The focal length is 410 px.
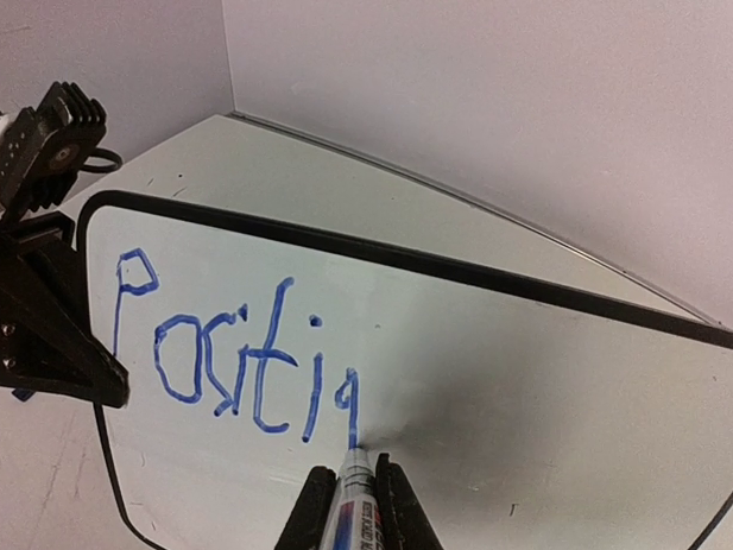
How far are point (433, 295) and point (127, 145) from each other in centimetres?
63.2

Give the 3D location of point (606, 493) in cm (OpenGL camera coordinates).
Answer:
(9.2, -8.3, -12.2)

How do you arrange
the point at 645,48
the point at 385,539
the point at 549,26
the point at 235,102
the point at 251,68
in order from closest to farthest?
the point at 385,539 < the point at 645,48 < the point at 549,26 < the point at 251,68 < the point at 235,102

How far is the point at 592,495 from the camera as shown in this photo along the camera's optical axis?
124 mm

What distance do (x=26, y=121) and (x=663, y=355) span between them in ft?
0.78

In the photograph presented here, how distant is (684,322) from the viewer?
0.10 metres

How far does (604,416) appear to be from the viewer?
4.54 inches

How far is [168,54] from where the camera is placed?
538 millimetres

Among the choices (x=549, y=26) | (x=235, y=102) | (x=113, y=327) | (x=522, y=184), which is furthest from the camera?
(x=235, y=102)

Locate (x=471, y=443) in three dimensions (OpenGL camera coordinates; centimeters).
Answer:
(3.5, -5.7, -12.7)

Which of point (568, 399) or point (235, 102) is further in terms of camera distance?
point (235, 102)

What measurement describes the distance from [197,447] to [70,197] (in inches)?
20.41

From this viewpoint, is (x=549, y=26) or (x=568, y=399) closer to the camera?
(x=568, y=399)

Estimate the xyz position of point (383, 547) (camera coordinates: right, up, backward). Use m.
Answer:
(0.003, -0.048, -0.061)

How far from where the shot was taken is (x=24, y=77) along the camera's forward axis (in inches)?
14.06

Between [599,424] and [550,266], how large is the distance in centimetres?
33.0

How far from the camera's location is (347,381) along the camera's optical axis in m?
0.13

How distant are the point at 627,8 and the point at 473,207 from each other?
290 millimetres

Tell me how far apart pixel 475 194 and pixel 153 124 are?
0.52 metres

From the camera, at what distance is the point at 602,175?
0.40 meters

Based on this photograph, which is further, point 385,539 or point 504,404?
point 504,404

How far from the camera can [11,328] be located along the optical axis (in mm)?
133

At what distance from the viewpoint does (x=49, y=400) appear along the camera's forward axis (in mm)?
273
